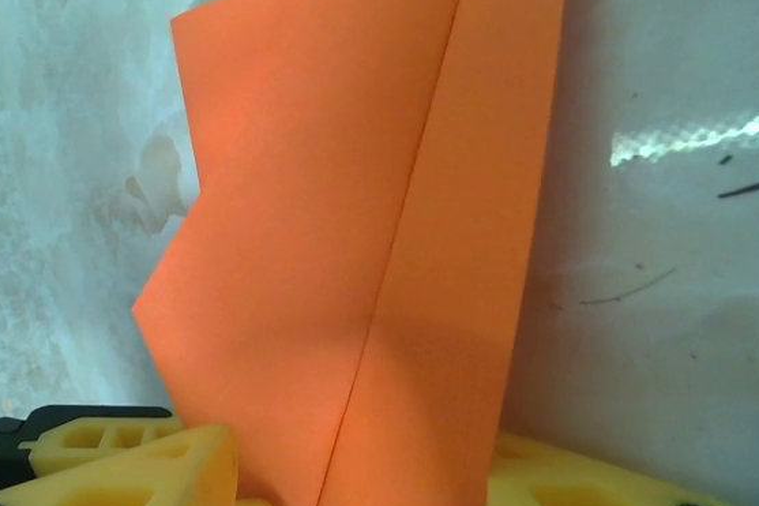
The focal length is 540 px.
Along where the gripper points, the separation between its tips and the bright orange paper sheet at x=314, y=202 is 1.3 centimetres.
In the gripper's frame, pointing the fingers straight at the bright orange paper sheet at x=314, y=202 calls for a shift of 0.5 centimetres to the left and 4.1 centimetres up.
